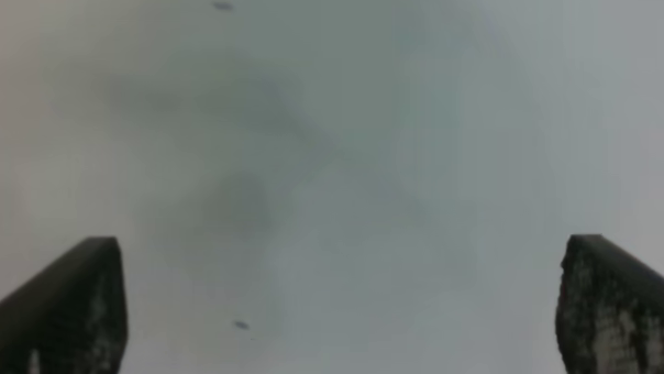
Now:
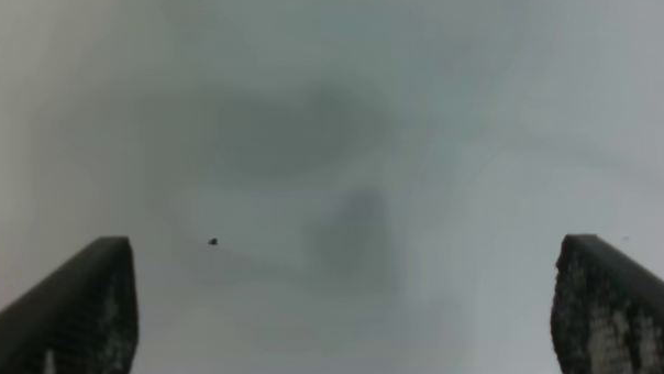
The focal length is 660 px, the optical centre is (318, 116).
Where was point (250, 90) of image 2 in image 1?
[297, 161]
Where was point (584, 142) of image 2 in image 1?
hidden
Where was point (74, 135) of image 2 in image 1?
[114, 147]
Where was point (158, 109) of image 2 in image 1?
[207, 149]
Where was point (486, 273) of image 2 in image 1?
out of view
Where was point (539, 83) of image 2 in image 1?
[542, 238]
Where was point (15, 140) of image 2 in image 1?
[50, 131]
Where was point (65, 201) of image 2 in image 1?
[86, 210]
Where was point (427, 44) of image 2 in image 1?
[460, 174]
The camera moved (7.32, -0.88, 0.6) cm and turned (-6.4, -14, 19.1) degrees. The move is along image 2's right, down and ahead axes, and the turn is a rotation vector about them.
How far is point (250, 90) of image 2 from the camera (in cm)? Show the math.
Match in image 1: (297, 161)
Lens distortion: small
With the camera's turn undone = (297, 161) rotated by (6.4, 14, -19.1) degrees = (461, 66)
Parallax in x = 461 − 250 = 211 px
Pixels from centre = 461 − 318 = 143 px
Depth = (focal length × move right − pixels from centre × move ahead) ÷ parallax = (660 × 7.32 − 143 × 0.6) ÷ 211 = (4831.2 − 85.8) ÷ 211 = 4745.4 ÷ 211 = 22.5 cm
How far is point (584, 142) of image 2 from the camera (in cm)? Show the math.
Match in image 1: hidden, so can't triangulate
Depth by eye ≈ 20.5 cm
